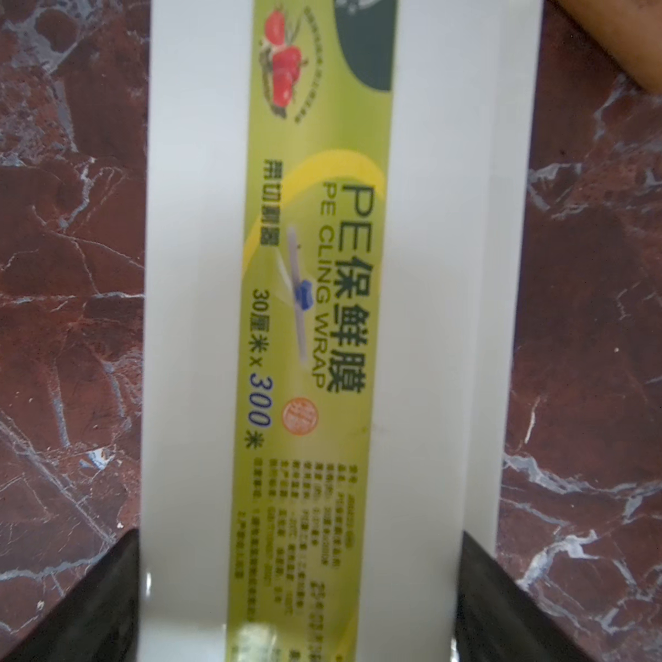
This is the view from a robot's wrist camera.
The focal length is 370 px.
Operator: The handle at (655, 35): left or right of the hand? Reply in plain English.
Robot: From what I can see, right.
Operator: remaining TCP advance to the yellow-green label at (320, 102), in centimetres? Reply in plain English.
Robot: 2.3 cm from the fingertips.
Operator: how far left or right do the fingers have to go to be in line with the yellow-green label
(in centimetres) Reply in plain English.
Robot: Around 0.5 cm to the right.
Operator: Camera-to-handle at (655, 35) range, in centimetres? Reply in plain English.
Robot: I'd say 13.7 cm.
